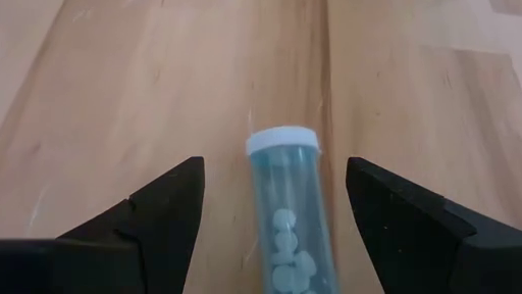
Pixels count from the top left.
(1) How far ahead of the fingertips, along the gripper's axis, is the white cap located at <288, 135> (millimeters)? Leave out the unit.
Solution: 7
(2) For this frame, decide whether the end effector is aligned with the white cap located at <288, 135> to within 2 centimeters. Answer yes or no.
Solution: yes
